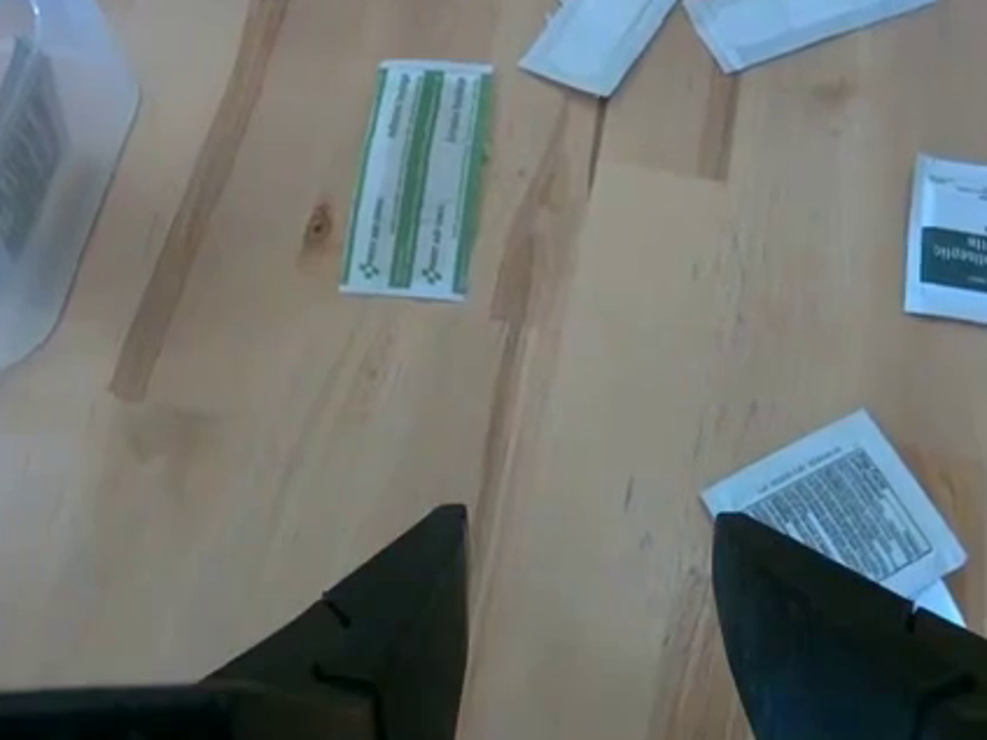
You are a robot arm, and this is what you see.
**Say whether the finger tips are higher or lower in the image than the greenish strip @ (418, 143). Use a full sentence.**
In the image, the finger tips appear lower than the greenish strip @ (418, 143).

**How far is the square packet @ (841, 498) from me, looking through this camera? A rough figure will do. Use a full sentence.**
The square packet @ (841, 498) has a depth from the camera of 8 inches.

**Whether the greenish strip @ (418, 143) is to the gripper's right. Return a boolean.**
False

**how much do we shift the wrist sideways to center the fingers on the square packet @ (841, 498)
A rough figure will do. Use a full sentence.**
Compared with the fingertips, the square packet @ (841, 498) sits off to the side by 3 inches right.

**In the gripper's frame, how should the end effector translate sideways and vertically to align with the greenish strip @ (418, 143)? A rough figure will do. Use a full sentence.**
To center the greenish strip @ (418, 143) on the tool axis, the gripper moves 2 inches left and 2 inches up.

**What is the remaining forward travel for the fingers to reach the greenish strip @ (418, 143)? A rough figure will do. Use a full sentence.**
Counting only the direction the gripper points, the greenish strip @ (418, 143) is ahead of the jaw tips by 7 inches.

